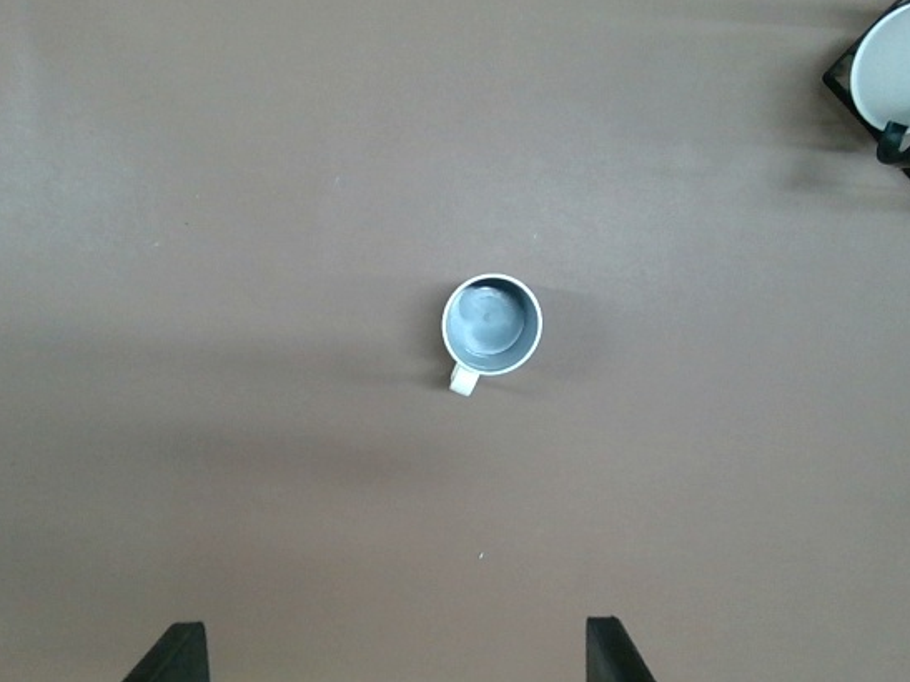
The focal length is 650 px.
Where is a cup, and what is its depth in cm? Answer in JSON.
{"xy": [491, 321], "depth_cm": 62.0}
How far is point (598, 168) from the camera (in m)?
0.596
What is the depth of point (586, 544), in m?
0.667
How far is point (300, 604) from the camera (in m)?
0.694
